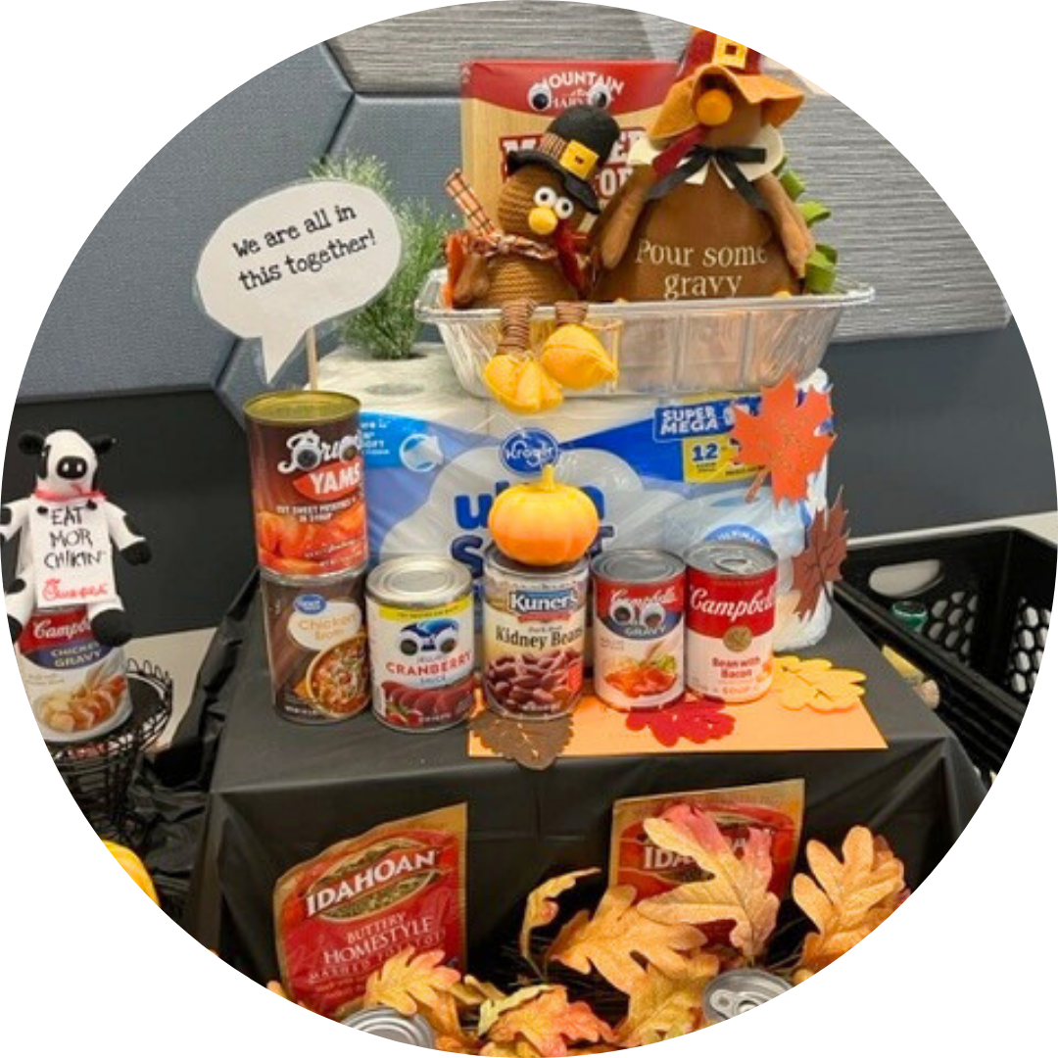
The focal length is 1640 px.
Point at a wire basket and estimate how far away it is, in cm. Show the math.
Location: (117, 756)
Edges: (89, 822), (157, 670)
Span in the image = sqrt((157 - 89)^2 + (822 - 670)^2) = 167 px
Physical span: about 13.6 cm
Depth = focal length * physical span / span in the image = 1640 * 13.6 / 167 = 133.6 cm
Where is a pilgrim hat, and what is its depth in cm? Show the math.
Location: (735, 73)
Edges: (669, 90), (803, 92)
Span in the image = sqrt((803 - 669)^2 + (92 - 90)^2) = 134 px
Physical span: about 9.5 cm
Depth = focal length * physical span / span in the image = 1640 * 9.5 / 134 = 116.3 cm
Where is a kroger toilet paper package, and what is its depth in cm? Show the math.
Location: (590, 449)
Edges: (327, 381), (822, 507)
Span in the image = sqrt((822 - 327)^2 + (507 - 381)^2) = 511 px
Physical span: about 38.2 cm
Depth = focal length * physical span / span in the image = 1640 * 38.2 / 511 = 122.6 cm
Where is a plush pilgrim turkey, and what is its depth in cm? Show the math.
Location: (709, 189)
Edges: (675, 300), (749, 48)
Span in the image = sqrt((749 - 675)^2 + (300 - 48)^2) = 263 px
Physical span: about 18.9 cm
Depth = focal length * physical span / span in the image = 1640 * 18.9 / 263 = 117.9 cm
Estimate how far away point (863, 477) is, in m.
1.737
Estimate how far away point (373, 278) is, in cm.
116.0
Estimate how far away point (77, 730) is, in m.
1.337
